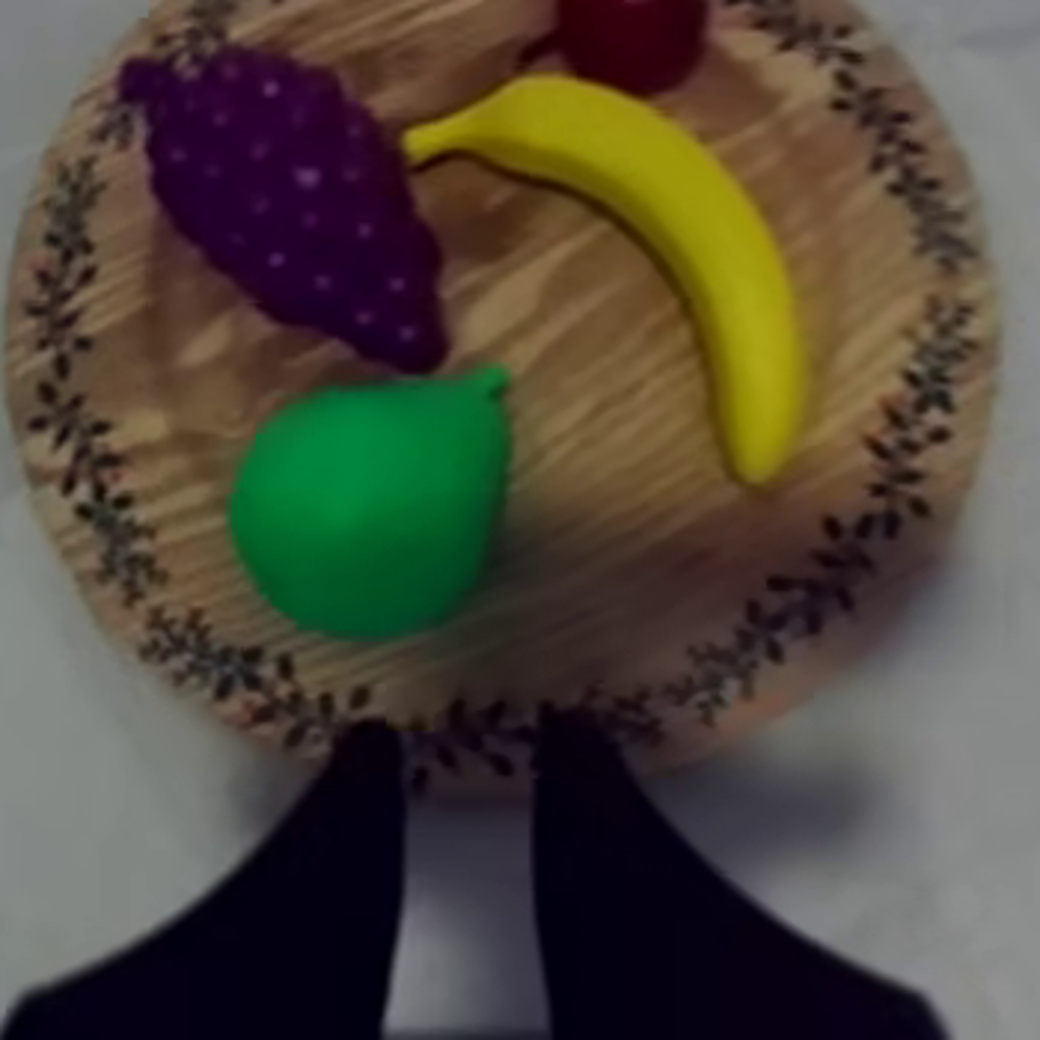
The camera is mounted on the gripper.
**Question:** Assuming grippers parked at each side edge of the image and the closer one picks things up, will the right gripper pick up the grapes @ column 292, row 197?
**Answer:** No

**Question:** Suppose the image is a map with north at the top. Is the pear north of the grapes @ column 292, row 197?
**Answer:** No

